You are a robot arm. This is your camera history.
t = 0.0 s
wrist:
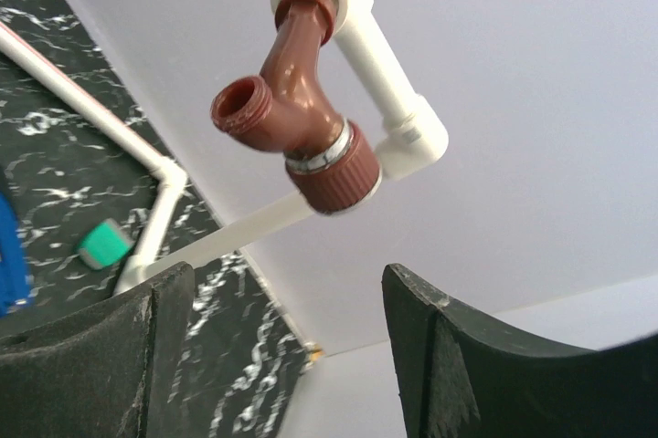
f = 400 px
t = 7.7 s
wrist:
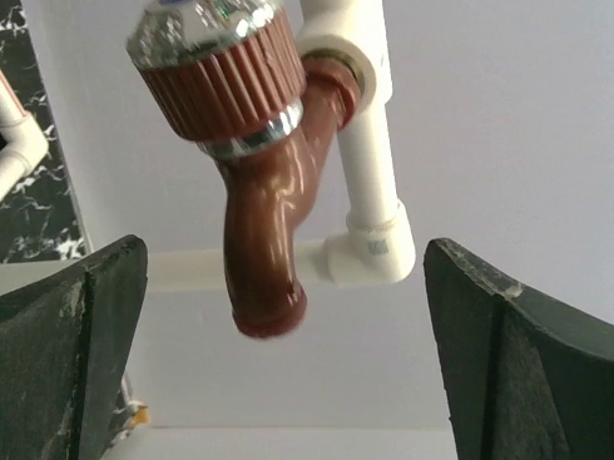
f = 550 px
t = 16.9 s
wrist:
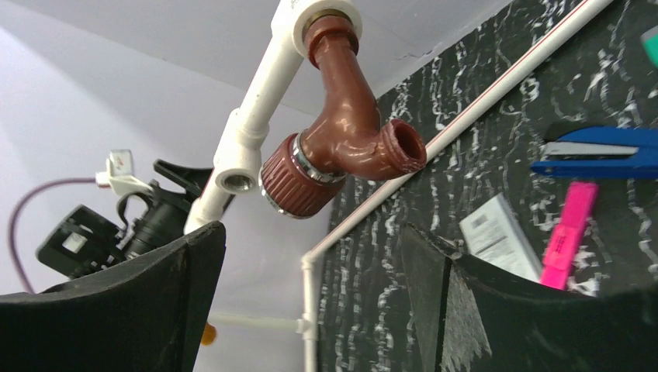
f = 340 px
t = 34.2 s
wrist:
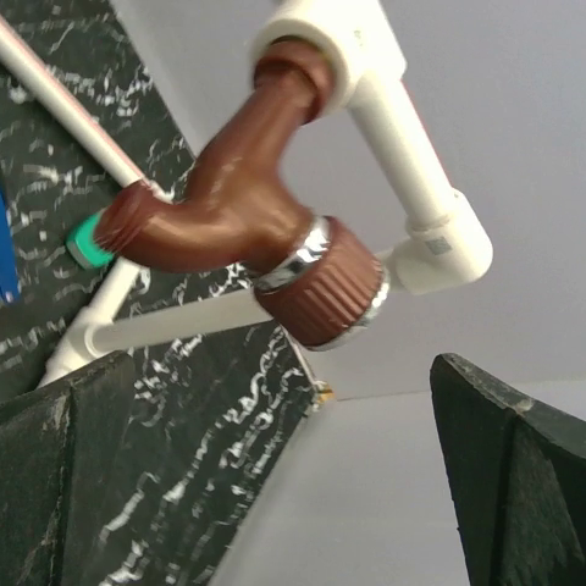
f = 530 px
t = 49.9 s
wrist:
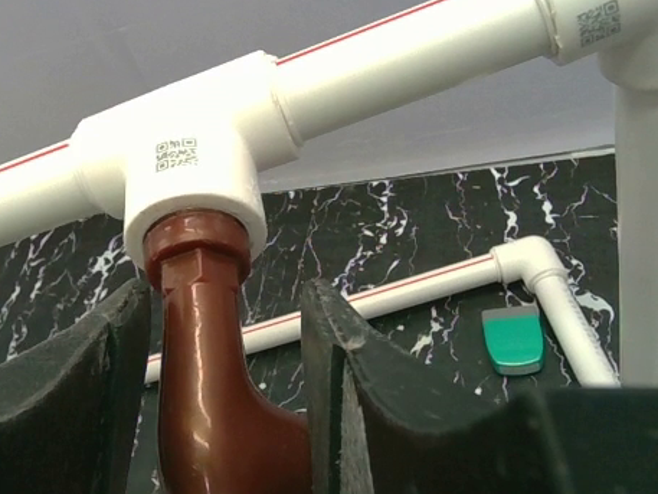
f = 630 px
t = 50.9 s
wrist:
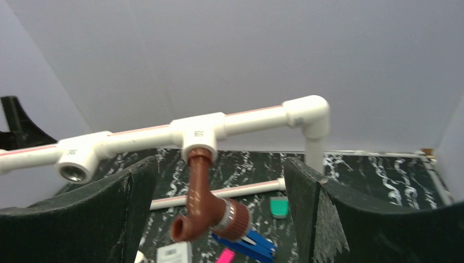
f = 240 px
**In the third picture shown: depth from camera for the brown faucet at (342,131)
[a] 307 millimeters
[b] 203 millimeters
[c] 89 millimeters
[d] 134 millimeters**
[d] 134 millimeters

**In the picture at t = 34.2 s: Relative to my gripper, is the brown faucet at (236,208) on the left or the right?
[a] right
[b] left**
[b] left

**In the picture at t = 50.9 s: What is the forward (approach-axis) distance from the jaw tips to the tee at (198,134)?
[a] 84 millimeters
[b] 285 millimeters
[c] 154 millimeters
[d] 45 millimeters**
[a] 84 millimeters

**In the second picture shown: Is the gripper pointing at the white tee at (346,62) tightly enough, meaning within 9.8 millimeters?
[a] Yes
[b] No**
[b] No

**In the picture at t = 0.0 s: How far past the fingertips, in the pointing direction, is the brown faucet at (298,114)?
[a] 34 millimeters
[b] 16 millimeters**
[a] 34 millimeters

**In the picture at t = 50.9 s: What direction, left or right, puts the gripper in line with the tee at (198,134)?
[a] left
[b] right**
[a] left

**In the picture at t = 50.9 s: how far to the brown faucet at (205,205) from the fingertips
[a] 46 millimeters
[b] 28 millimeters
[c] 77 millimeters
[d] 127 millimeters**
[c] 77 millimeters

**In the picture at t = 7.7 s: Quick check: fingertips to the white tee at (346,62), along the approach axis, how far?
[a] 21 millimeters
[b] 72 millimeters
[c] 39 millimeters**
[b] 72 millimeters

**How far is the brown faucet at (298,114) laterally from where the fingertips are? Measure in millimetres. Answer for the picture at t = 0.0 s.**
Right 5 millimeters.

